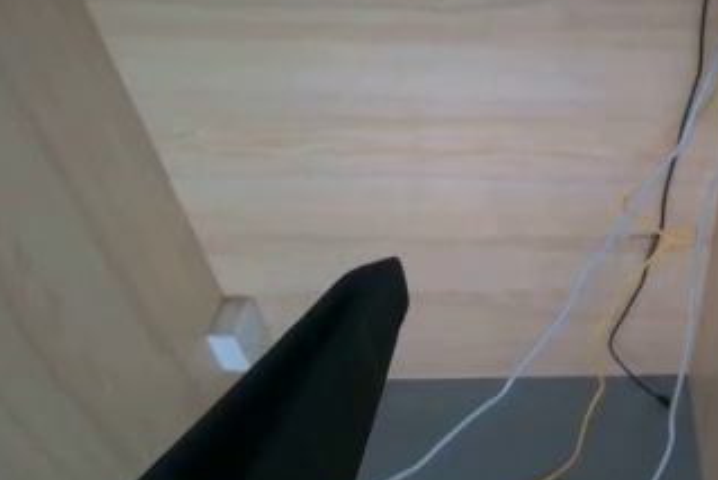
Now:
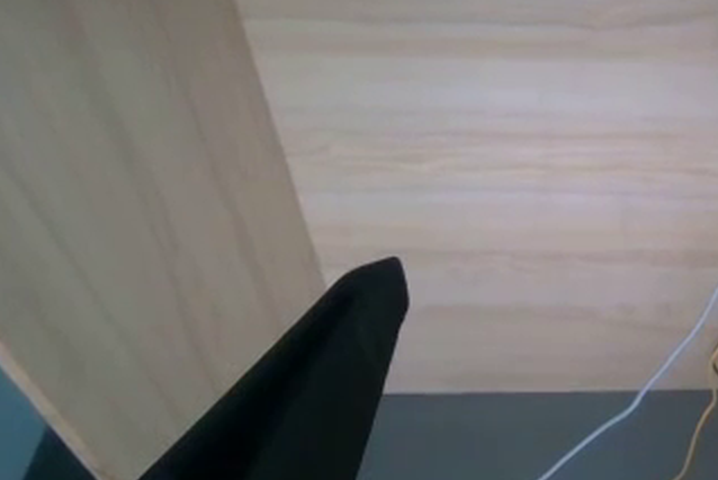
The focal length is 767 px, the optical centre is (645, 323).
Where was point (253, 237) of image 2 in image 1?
[104, 218]
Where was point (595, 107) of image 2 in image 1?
[454, 89]
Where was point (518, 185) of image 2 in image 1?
[389, 169]
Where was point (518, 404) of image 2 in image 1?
[420, 390]
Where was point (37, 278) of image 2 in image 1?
out of view
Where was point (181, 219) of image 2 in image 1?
out of view
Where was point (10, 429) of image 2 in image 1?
out of view
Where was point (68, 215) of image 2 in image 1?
out of view
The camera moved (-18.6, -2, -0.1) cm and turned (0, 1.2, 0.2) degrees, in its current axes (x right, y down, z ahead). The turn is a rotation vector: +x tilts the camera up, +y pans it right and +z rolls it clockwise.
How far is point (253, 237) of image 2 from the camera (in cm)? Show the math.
In image 1: (104, 218)
Lens distortion: small
Without the rotation = (104, 218) rotated by (0, -1.2, -0.2) degrees = (79, 218)
Shift in x = 79 − 253 = -174 px
Pixels from centre = 79 − 645 = -566 px
Depth = (focal length × move right − pixels from centre × move ahead) ÷ shift = (767 × (-18.6) − (-566) × (-0.1)) ÷ (-174) = (-14266.2 − 56.6) ÷ (-174) = -14322.8 ÷ (-174) = 82.3 cm
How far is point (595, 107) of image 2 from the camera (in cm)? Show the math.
In image 1: (454, 89)
Lens distortion: small
Without the rotation = (454, 89) rotated by (0, -1.2, -0.2) degrees = (436, 88)
Shift in x = 436 − 595 = -159 px
Pixels from centre = 436 − 645 = -209 px
Depth = (focal length × move right − pixels from centre × move ahead) ÷ shift = (767 × (-18.6) − (-209) × (-0.1)) ÷ (-159) = (-14266.2 − 20.9) ÷ (-159) = -14287.1 ÷ (-159) = 89.9 cm
